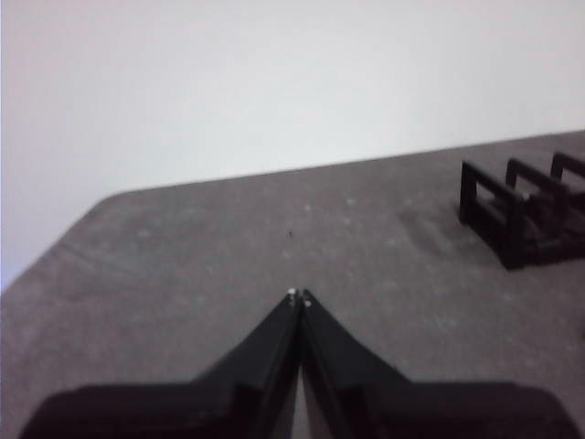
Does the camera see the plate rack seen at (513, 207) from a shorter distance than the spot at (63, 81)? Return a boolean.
true
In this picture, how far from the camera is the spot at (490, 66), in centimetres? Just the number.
75.0
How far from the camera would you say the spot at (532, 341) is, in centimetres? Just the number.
32.3
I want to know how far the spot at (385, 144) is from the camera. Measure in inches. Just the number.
31.5
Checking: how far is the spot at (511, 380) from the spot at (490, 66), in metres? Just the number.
0.632
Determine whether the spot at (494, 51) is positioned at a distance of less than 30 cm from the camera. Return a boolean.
false
